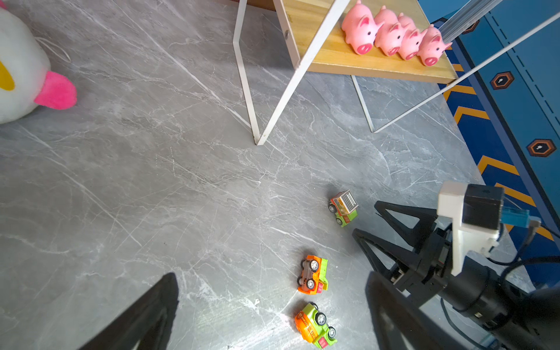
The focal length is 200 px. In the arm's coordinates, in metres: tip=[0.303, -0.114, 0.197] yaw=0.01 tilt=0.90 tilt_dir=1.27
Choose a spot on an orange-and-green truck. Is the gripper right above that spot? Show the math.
Orange-and-green truck: at (319, 334)
Where the gripper would land: (222, 265)
Offset right in the picture ≈ 0.127 m
Offset up in the picture ≈ -0.077 m
Picture right, in the arm's axes = (cos(yaw), sin(yaw)) = (cos(0.01), sin(0.01)) = (1.000, 0.010)
Picture up, in the arm's axes = (-sin(yaw), cos(yaw)) = (-0.010, 1.000)
Move = offset right × picture right + offset up × picture up = 0.127 × (1.000, 0.010) + (-0.077) × (-0.010, 1.000) = (0.128, -0.076) m
Goal = tip + move = (0.303, -0.114) + (0.128, -0.076) = (0.431, -0.190) m
Length of the move = √(0.128² + (-0.076)²) = 0.149 m
Lined up (within 0.02 m)? 0.149 ≥ 0.02, so no
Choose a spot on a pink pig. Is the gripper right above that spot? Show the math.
Pink pig: at (360, 28)
Where the gripper would land: (222, 265)
Offset right in the picture ≈ 0.096 m
Offset up in the picture ≈ 0.217 m
Picture right, in the arm's axes = (cos(yaw), sin(yaw)) = (cos(0.01), sin(0.01)) = (1.000, 0.010)
Picture up, in the arm's axes = (-sin(yaw), cos(yaw)) = (-0.010, 1.000)
Move = offset right × picture right + offset up × picture up = 0.096 × (1.000, 0.010) + 0.217 × (-0.010, 1.000) = (0.094, 0.218) m
Goal = tip + move = (0.303, -0.114) + (0.094, 0.218) = (0.397, 0.104) m
Length of the move = √(0.094² + 0.218²) = 0.237 m
Lined up (within 0.02 m)? 0.237 ≥ 0.02, so no
